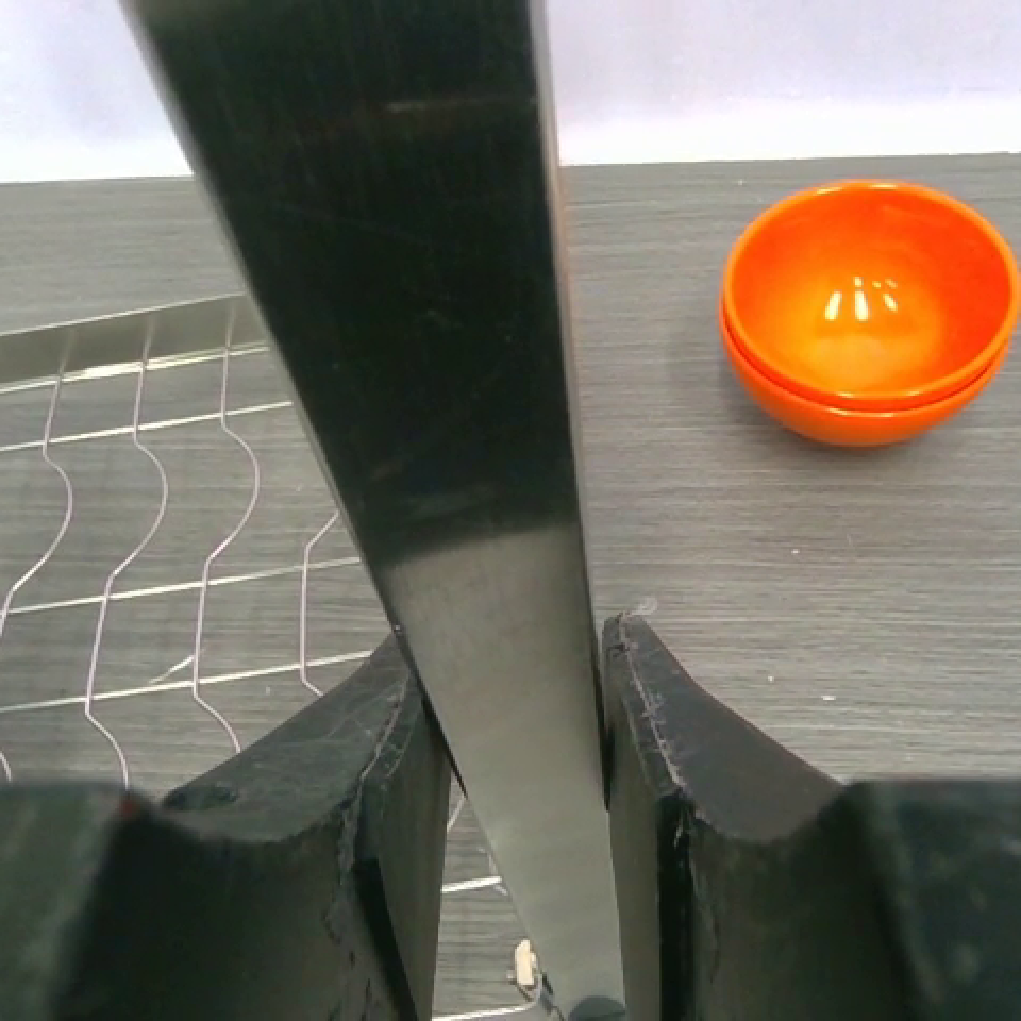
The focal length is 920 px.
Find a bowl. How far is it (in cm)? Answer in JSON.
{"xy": [873, 277], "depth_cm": 39.1}
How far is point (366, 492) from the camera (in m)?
0.080
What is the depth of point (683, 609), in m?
0.364
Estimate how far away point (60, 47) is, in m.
0.534
